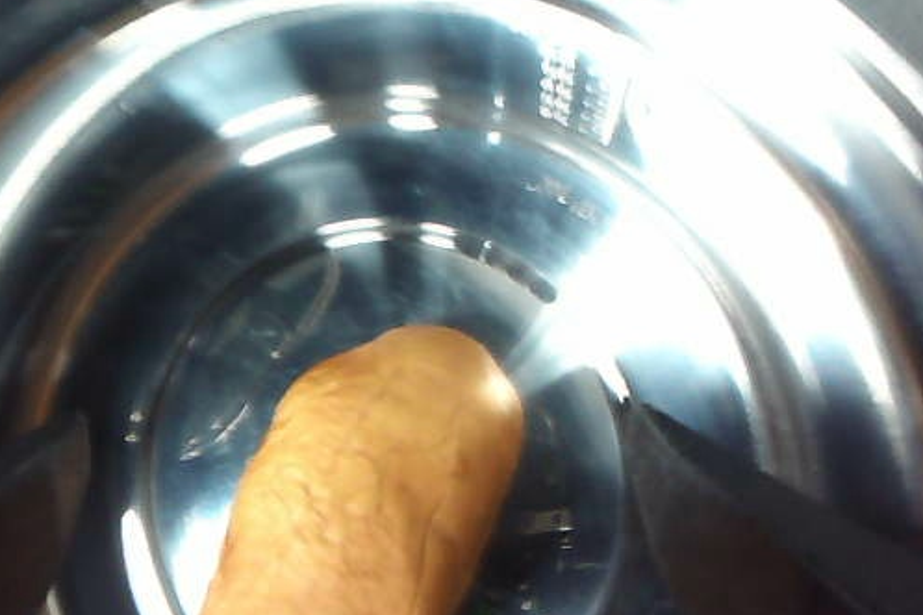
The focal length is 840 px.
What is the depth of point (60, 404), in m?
0.23
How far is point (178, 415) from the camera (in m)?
0.24
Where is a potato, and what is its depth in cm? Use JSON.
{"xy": [377, 478], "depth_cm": 15.8}
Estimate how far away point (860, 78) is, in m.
0.13
